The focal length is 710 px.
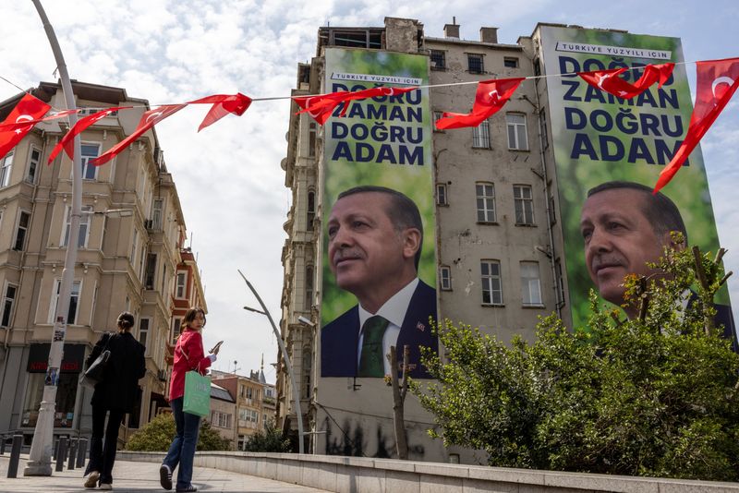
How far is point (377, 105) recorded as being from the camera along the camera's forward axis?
117 feet

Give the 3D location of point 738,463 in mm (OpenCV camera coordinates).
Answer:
(6750, 3979, 13039)

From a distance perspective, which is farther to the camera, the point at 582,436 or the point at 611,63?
the point at 611,63

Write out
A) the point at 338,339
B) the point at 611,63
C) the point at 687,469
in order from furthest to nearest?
the point at 611,63, the point at 338,339, the point at 687,469

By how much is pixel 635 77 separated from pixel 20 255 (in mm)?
32391

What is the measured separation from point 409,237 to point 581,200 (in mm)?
8689

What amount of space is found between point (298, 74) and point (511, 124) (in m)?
16.8

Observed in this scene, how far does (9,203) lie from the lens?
36.5 m

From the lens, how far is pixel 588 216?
3419 cm

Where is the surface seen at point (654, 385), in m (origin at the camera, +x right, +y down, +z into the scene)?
(5.26, 2.57, 13.16)

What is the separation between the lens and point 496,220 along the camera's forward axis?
3550cm

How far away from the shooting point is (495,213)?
35.6m

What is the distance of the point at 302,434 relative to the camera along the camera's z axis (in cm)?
2728

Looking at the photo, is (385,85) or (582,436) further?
(385,85)

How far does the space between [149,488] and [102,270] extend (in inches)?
1151

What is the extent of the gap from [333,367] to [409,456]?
4935mm

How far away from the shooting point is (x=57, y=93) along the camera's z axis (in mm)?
39562

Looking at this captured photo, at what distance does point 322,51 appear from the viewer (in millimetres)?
38219

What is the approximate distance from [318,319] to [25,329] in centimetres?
1449

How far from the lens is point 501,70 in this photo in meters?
38.8

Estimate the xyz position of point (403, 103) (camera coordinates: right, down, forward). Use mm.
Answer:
(1692, -7164, 35781)

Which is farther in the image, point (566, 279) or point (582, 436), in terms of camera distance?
point (566, 279)

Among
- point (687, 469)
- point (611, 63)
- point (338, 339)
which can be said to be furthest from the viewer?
point (611, 63)
